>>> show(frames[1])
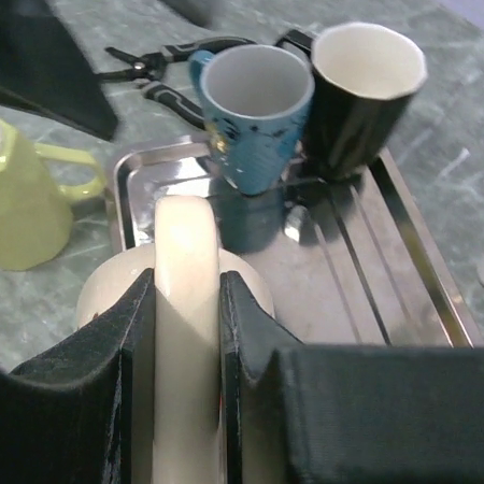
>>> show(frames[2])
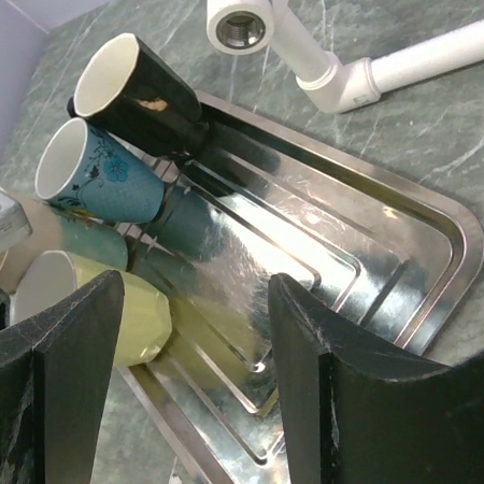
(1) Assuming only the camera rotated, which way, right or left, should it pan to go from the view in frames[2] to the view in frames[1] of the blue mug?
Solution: Left
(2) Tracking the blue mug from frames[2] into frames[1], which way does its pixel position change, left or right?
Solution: Right
